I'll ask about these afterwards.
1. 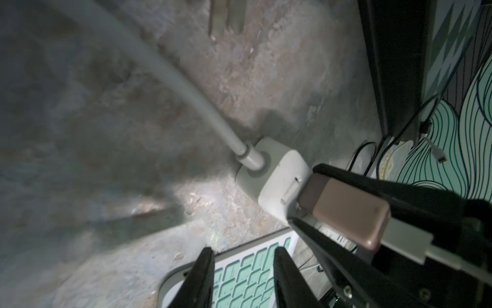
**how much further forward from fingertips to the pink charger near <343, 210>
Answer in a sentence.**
The pink charger near <343, 210> is 1.6 cm ahead.

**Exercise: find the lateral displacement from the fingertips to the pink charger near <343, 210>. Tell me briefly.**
6.0 cm to the right or so.

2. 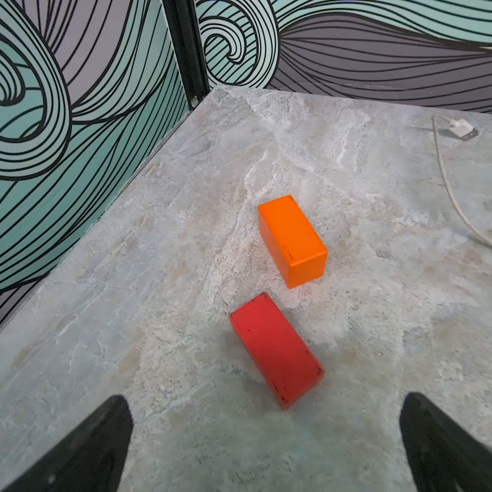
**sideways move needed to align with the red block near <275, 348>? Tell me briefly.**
Close to 0.7 cm to the right.

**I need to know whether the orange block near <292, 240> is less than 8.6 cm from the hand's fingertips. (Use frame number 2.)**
No.

